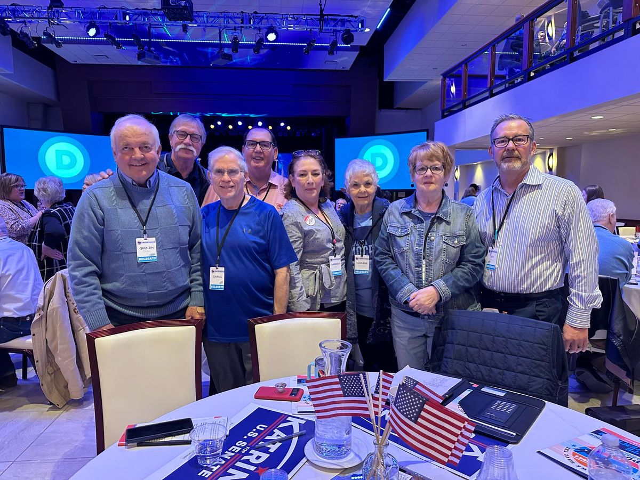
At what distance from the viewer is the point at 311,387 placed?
1.08 metres

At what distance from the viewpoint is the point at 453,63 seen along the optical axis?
8984 mm

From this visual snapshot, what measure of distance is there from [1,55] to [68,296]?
23.9 feet

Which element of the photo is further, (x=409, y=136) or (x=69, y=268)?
(x=409, y=136)

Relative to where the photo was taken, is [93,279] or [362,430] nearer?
[362,430]

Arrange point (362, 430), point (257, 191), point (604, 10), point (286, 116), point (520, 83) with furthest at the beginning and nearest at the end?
point (286, 116), point (520, 83), point (604, 10), point (257, 191), point (362, 430)

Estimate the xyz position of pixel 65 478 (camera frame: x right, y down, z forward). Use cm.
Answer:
(-141, 132, 224)

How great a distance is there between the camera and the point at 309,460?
1113mm

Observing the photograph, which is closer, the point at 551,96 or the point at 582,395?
the point at 582,395

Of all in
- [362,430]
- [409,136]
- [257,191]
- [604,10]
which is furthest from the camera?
[409,136]

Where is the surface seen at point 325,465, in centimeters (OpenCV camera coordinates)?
(1, 60, 108)

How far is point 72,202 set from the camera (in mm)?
9312

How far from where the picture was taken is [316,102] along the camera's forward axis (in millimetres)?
9633

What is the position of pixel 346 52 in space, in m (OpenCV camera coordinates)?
(0.56, -3.88, 8.34)

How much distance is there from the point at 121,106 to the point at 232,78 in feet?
8.67

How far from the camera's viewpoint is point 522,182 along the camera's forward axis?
2.11 m

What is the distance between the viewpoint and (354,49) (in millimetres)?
8281

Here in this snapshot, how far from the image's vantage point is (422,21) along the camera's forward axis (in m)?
7.42

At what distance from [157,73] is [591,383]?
9826mm

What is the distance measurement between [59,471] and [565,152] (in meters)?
11.1

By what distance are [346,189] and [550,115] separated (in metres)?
4.54

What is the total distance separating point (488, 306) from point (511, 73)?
19.5 ft

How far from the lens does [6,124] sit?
31.4 feet
